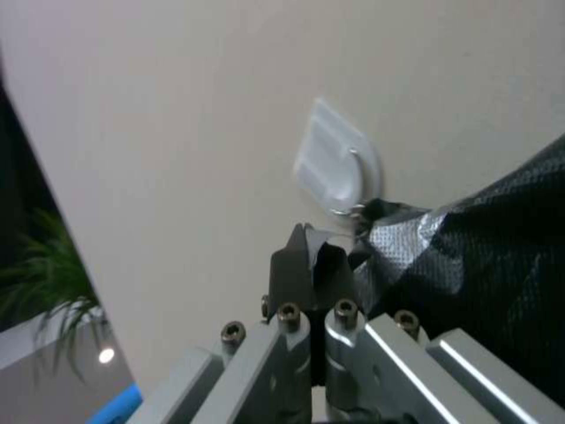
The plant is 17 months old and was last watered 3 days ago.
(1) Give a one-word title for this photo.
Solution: Gripping
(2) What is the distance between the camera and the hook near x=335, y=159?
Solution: 5.9 inches
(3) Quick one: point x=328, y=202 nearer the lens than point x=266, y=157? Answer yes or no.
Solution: Yes
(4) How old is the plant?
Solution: The plant is 17 months old.
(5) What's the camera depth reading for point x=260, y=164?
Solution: 7.6 inches
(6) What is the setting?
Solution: It is indoors, close to a plain, pale upright surface.
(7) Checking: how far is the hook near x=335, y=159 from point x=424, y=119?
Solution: 1.8 inches
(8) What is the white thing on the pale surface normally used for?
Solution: It is a hook, normally used for hanging things up.
